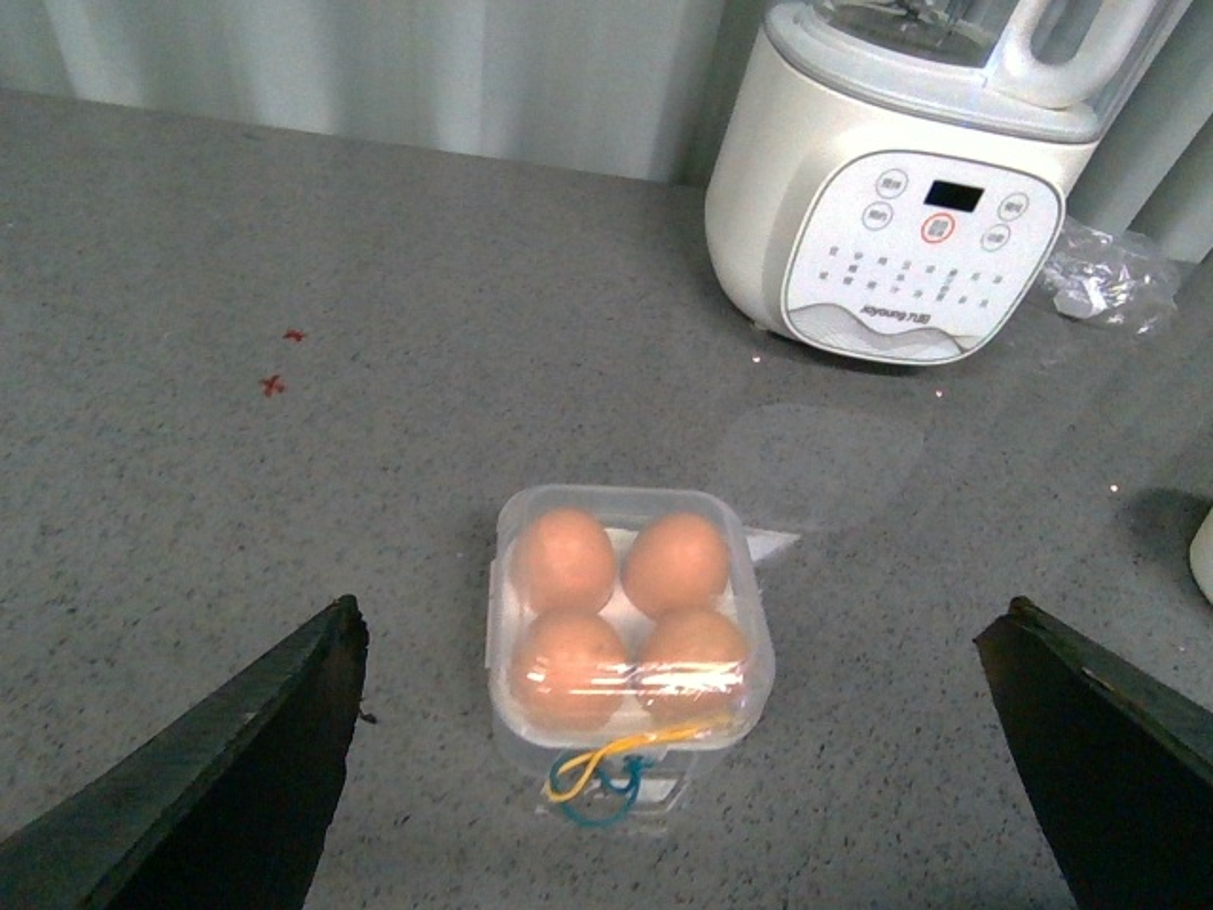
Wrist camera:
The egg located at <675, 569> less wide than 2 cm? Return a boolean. False
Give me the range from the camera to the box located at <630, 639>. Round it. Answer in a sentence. In this image, the depth of the box located at <630, 639> is roughly 27 cm.
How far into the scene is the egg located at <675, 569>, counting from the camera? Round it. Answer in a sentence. Relative to the camera, the egg located at <675, 569> sits at a depth of 29 cm.
